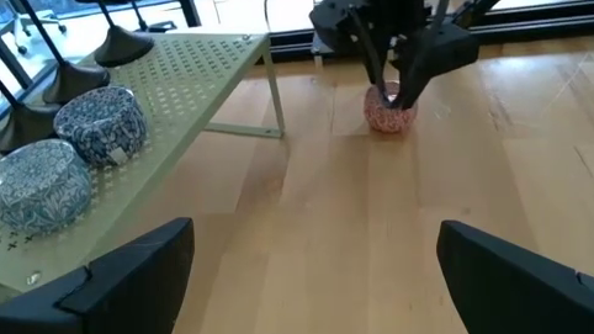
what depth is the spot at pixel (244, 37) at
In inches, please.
16.4 inches
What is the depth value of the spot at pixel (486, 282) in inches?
3.4 inches
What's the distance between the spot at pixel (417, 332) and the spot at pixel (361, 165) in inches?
7.5 inches
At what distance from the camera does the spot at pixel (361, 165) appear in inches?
17.7 inches
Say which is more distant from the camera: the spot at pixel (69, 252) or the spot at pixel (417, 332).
the spot at pixel (417, 332)
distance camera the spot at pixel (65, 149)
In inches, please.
10.1 inches
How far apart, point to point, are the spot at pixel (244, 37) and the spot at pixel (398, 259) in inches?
10.6 inches
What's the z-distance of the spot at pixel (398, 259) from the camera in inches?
14.2 inches
